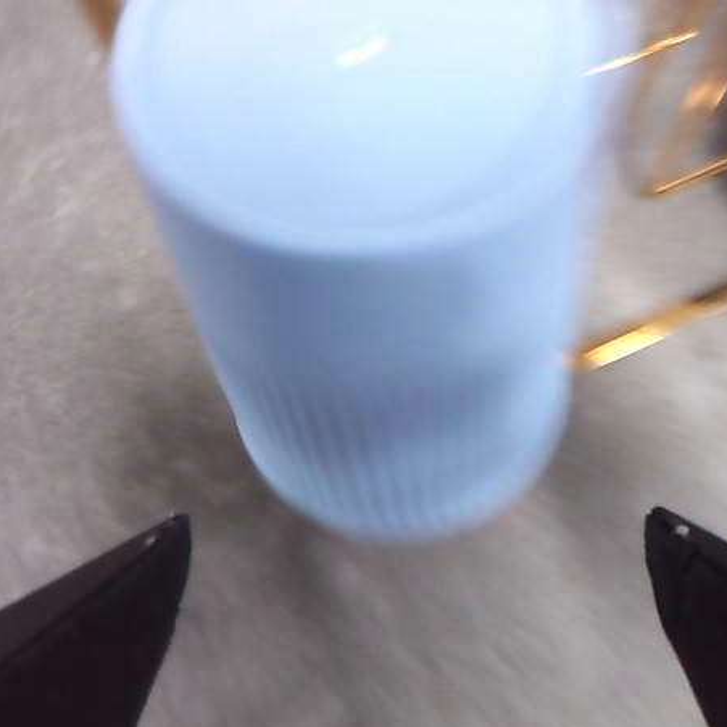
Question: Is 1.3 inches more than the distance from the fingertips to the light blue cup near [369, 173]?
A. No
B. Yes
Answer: A

